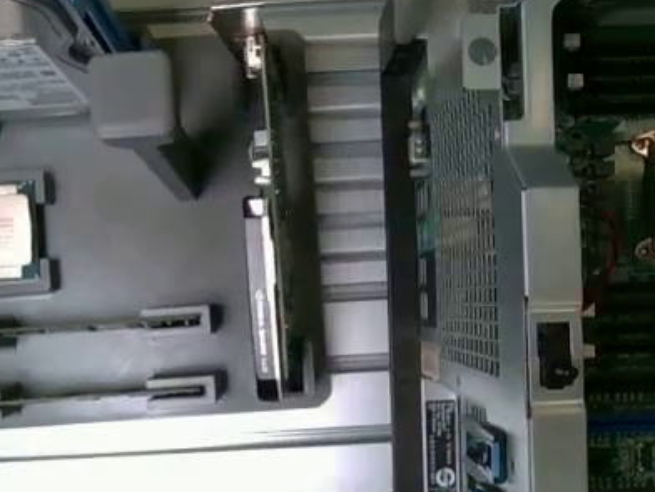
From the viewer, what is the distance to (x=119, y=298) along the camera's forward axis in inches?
13.70

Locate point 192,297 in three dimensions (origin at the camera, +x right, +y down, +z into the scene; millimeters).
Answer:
(-73, 28, 350)

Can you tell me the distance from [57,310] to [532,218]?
10.09 inches

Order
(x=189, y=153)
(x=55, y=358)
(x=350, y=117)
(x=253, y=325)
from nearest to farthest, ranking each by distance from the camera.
(x=253, y=325), (x=189, y=153), (x=55, y=358), (x=350, y=117)

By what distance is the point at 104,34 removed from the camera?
0.28m

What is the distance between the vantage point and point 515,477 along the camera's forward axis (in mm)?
205

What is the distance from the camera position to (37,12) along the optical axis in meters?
0.23

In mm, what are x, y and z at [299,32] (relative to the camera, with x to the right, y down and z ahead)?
(-16, -120, 380)

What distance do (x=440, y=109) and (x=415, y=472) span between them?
0.18m

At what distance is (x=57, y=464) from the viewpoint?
0.35m

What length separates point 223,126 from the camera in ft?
1.18

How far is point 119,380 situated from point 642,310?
280mm

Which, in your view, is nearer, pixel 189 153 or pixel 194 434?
pixel 189 153

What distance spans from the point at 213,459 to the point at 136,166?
166mm

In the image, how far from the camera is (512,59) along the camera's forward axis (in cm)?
22.2

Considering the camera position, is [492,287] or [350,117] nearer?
[492,287]

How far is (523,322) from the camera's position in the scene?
20.0cm

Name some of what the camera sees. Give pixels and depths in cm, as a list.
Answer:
- ram (71, 328): 33.6 cm
- grey tray (131, 221): 35.3 cm
